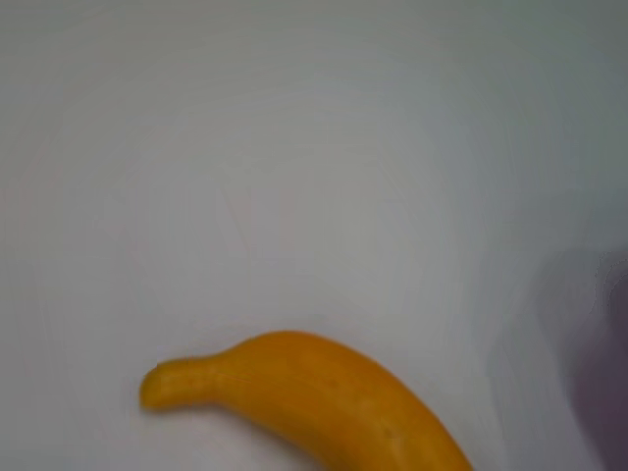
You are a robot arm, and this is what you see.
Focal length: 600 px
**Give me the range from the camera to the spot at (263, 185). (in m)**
0.30 metres

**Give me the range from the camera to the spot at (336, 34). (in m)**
0.40 metres

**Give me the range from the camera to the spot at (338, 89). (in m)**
0.36 metres

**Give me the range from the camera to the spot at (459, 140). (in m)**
0.35 metres

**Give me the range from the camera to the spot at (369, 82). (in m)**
0.37 metres

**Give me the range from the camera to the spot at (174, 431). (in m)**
0.22 metres

